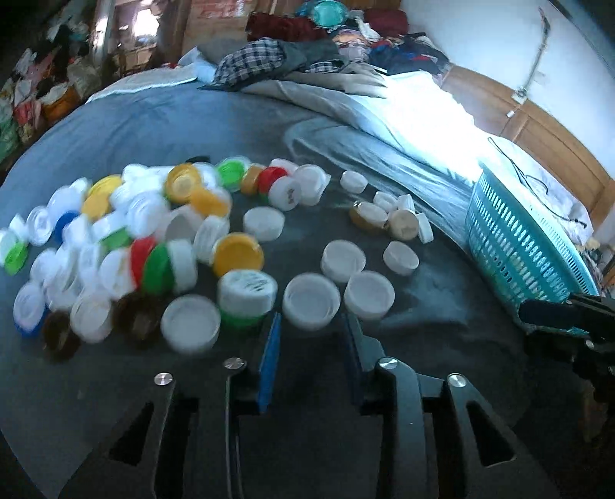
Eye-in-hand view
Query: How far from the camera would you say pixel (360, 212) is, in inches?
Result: 8.0
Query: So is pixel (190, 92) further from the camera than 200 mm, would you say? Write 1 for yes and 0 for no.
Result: 1
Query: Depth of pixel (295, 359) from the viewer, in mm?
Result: 113
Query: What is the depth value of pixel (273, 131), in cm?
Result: 34.0
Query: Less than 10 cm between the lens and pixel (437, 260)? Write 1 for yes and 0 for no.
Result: 0
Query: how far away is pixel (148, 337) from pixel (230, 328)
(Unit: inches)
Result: 1.8
